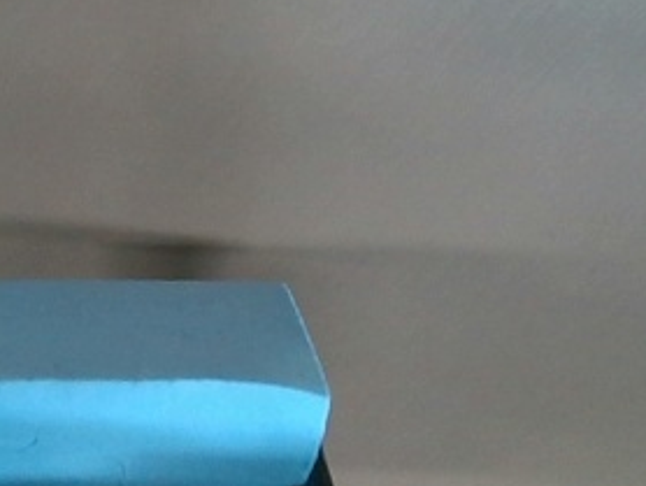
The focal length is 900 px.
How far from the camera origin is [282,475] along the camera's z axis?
138mm

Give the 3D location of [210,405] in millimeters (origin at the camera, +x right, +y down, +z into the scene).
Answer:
(-17, 24, 133)

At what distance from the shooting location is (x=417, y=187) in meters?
0.22

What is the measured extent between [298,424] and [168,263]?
95 mm

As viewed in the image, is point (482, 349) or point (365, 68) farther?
point (482, 349)

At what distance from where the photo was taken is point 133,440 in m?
0.13

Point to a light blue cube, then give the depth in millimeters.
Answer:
(128, 484), 135 millimeters

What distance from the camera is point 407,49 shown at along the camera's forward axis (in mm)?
210

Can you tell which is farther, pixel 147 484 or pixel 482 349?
pixel 482 349

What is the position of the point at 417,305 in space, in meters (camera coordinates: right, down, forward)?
(0.023, 0.015, 0.232)

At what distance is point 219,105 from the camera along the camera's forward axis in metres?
0.21

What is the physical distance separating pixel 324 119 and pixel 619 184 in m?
0.07

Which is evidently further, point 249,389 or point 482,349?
point 482,349

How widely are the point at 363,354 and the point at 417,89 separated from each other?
0.07 metres

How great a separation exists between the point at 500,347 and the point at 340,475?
5.4 cm

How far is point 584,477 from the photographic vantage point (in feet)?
0.83

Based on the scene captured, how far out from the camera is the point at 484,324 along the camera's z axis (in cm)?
23.6

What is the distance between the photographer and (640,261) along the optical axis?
23.4 cm
